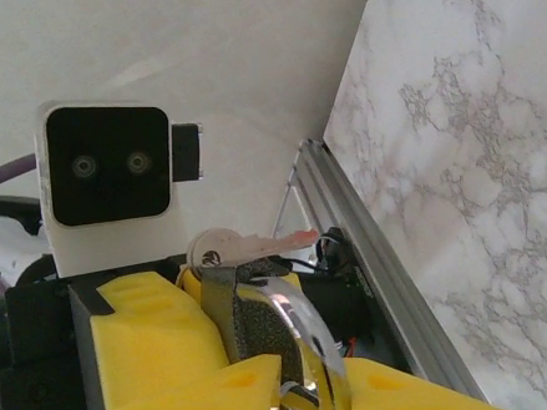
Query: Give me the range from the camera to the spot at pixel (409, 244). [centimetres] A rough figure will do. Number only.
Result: 38
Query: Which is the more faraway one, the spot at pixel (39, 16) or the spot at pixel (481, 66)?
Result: spot at pixel (39, 16)
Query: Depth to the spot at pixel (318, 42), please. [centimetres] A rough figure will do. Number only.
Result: 64
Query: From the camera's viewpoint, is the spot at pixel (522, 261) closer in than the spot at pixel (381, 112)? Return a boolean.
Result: true
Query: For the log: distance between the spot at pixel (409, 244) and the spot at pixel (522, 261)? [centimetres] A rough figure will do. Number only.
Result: 12
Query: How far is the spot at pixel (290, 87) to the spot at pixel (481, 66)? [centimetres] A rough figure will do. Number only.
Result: 37
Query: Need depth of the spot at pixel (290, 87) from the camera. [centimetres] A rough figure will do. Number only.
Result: 67
